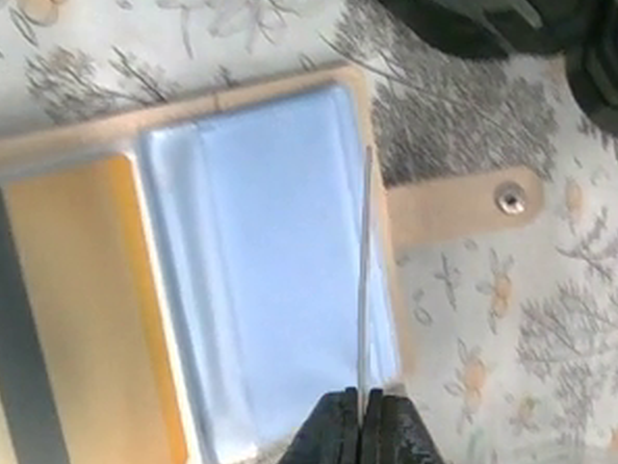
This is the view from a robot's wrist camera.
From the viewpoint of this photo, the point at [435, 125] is 313mm away.
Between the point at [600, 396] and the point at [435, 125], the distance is 176mm.
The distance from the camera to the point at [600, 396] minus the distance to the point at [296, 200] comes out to 147mm.
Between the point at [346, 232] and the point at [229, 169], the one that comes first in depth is the point at [229, 169].
